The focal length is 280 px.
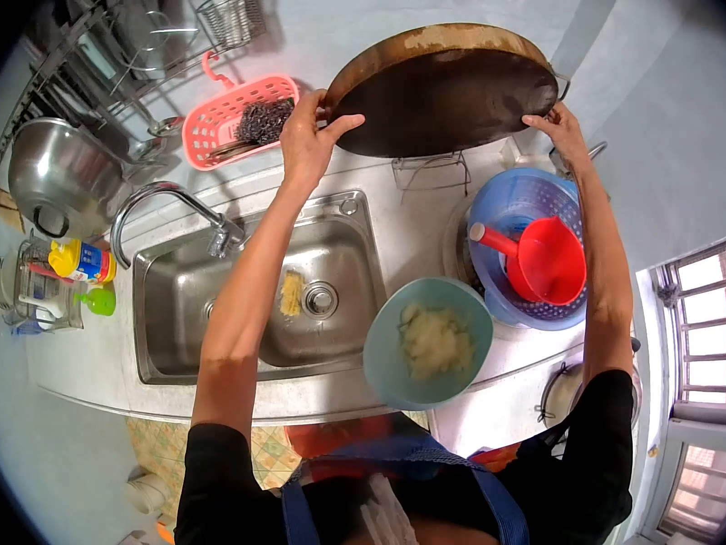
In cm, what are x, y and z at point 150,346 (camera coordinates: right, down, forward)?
(-65.5, 22.4, 64.9)

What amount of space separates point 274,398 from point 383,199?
509 mm

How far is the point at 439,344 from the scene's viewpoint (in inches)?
20.39

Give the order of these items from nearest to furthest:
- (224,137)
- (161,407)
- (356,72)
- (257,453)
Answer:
(356,72) < (224,137) < (161,407) < (257,453)

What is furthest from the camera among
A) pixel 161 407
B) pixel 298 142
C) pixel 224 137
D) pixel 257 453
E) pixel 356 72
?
pixel 257 453

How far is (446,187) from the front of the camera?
0.602 m

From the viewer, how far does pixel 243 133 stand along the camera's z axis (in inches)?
14.65

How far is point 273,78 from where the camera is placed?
1.075 feet

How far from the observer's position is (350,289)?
79.3cm

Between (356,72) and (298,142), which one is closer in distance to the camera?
(356,72)

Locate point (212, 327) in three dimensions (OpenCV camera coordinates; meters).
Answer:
(-0.160, 0.058, 0.260)

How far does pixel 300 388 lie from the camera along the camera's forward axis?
1.815ft

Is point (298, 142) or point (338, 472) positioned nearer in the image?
point (338, 472)

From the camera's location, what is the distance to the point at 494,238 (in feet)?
1.447

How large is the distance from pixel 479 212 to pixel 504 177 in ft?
0.318

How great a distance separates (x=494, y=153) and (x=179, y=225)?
893 mm

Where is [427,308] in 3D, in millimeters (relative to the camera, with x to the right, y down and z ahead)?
(127, 71, 541)

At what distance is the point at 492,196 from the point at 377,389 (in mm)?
435

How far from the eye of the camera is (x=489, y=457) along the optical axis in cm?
25.5

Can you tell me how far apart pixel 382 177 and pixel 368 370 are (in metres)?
0.427

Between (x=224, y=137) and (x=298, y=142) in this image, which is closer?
(x=298, y=142)

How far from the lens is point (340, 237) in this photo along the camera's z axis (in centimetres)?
87.1

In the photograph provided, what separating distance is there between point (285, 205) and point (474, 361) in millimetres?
421
